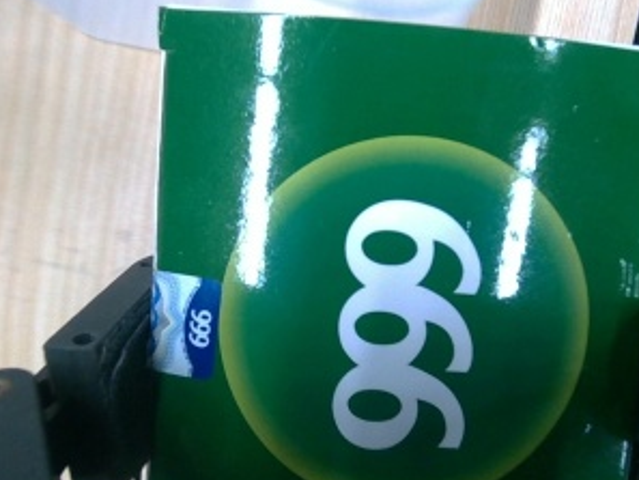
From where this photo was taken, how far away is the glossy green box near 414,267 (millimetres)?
Looks like 71 millimetres.
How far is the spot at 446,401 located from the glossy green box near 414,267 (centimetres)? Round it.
I'd say 2 centimetres.
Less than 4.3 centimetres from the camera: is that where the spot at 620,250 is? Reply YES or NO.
NO
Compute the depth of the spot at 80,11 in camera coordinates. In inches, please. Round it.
It's 8 inches away.
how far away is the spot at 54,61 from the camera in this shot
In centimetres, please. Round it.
21 centimetres from the camera.
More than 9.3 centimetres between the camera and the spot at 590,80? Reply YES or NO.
NO
